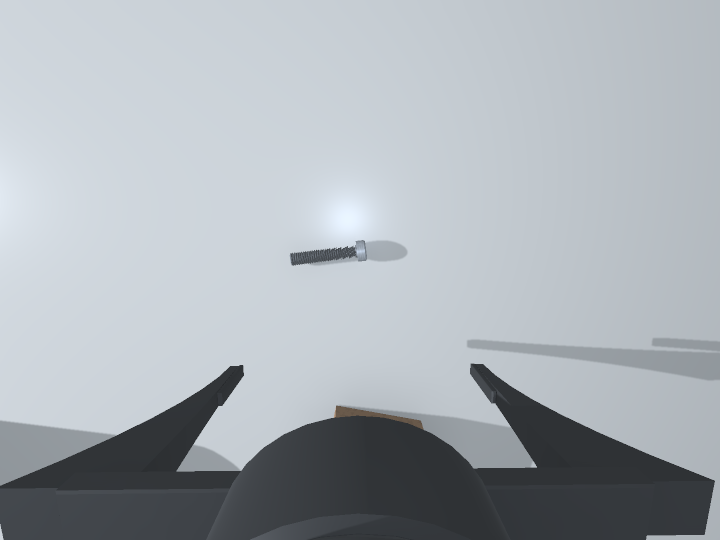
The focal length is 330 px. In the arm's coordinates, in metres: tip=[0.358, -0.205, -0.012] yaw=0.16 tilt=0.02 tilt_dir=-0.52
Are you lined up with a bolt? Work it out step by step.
Bolt: at (330, 254)
Where the gripper would land: (355, 325)
Gap right in the image ~ -0.016 m
Gap up in the image ~ 0.047 m
Image right, in the arm's axes = (cos(yaw), sin(yaw)) = (cos(0.16), sin(0.16)) = (0.987, 0.159)
Image up, in the arm's axes = (-sin(yaw), cos(yaw)) = (-0.159, 0.987)
Move = gap right * image right + gap up * image up = -0.016 * (0.987, 0.159) + 0.047 * (-0.159, 0.987) = (-0.023, 0.044) m
Goal = tip + move = (0.358, -0.205) + (-0.023, 0.044) = (0.335, -0.161) m
Length of the move = sqrt((-0.023)**2 + 0.044**2) = 0.050 m
Lined up (within 0.02 m)? 0.050 >= 0.02, so no
